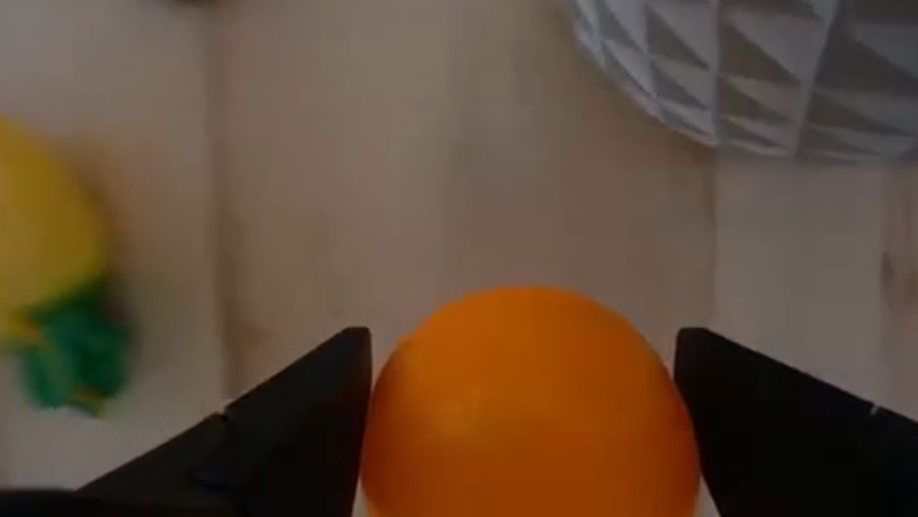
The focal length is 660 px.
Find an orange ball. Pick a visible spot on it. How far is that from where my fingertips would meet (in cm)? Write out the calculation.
Where the fingertips would meet: pixel (529, 365), depth ≈ 11.0 cm
Orange ball: pixel (530, 479), depth ≈ 8.9 cm
Ahead = object depth - fingertip depth = 8.9 - 11.0 = -2.1 cm
Right of the fingertips ≈ -0.2 cm
Down from the fingertips ≈ 1.2 cm
Straight-line distance = √(ahead² + right² + down²) = √((-2.1)² + (-0.2)² + 1.2²) = 2.4 cm
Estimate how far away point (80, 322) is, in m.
0.166
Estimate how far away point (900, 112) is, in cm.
8.6
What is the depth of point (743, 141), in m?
0.137
